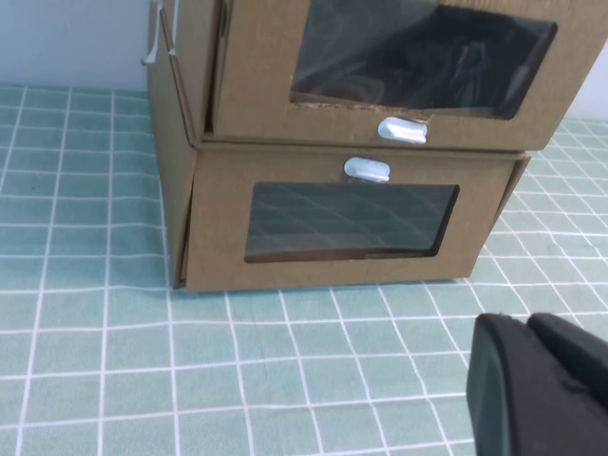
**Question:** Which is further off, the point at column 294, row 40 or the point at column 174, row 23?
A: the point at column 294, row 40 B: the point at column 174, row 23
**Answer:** B

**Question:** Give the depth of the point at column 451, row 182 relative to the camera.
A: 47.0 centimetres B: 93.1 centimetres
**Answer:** A

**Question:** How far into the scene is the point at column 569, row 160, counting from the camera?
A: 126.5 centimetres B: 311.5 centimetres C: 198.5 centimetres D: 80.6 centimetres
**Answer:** D

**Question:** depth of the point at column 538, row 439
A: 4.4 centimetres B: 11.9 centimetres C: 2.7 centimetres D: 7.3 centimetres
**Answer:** D

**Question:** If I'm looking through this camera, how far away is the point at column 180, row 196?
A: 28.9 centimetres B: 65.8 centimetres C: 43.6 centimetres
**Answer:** C

